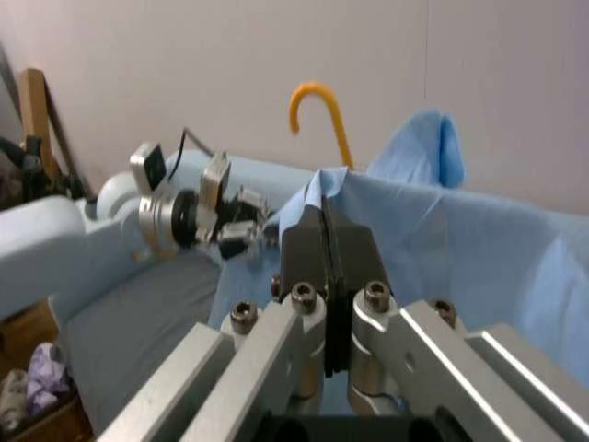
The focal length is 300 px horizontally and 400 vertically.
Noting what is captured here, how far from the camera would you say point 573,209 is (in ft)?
1.86

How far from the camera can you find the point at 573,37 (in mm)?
491

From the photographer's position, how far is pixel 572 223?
548mm

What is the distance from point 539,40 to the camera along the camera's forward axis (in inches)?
20.35
